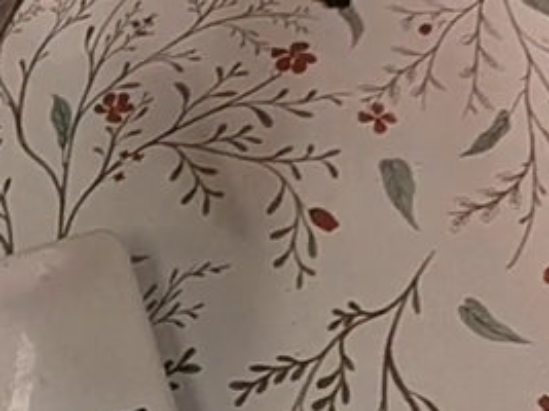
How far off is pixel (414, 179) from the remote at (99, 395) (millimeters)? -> 138 millimeters
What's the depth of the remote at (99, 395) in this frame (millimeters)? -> 189 millimeters
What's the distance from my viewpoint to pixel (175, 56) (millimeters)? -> 293 millimeters
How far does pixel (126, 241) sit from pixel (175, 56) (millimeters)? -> 93 millimeters
